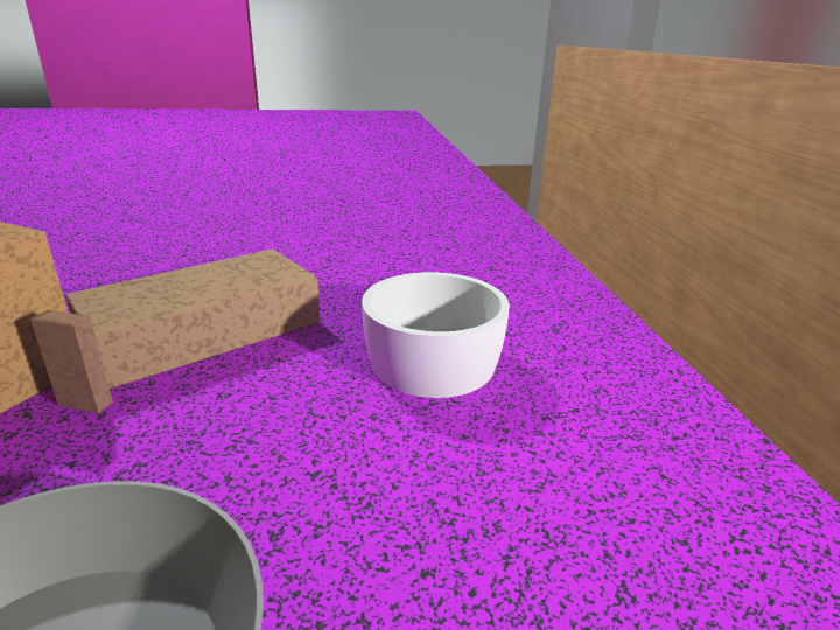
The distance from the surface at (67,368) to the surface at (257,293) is 109 millimeters.
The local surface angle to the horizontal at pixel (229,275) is 0 degrees.
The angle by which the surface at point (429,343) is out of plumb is 1 degree.
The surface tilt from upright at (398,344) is 2 degrees.
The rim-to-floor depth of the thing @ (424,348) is 36 millimeters.
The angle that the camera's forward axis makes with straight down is 63 degrees.
